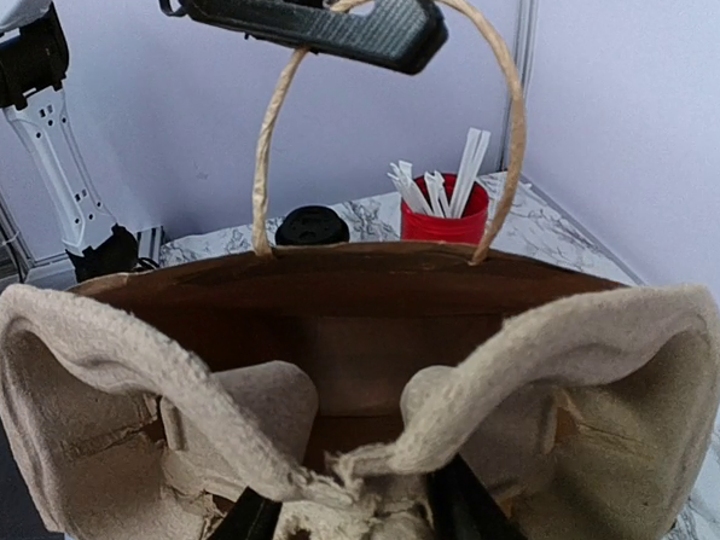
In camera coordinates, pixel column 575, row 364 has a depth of 7 centimeters.
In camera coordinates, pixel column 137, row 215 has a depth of 69 centimeters.
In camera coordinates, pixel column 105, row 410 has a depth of 10 centimeters.
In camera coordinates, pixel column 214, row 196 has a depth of 72 centimeters.
